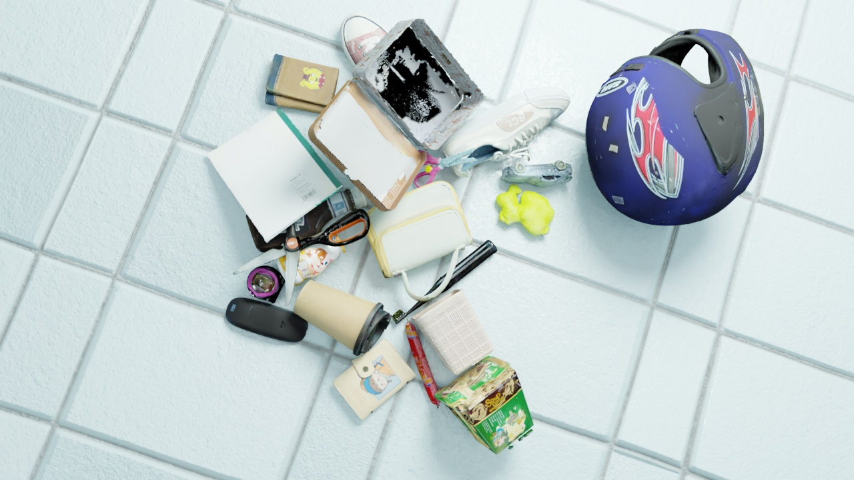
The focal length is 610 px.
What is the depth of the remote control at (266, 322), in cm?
100.2
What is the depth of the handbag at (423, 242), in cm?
101.3
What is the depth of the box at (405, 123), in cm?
95.3
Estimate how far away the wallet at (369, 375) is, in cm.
100.6
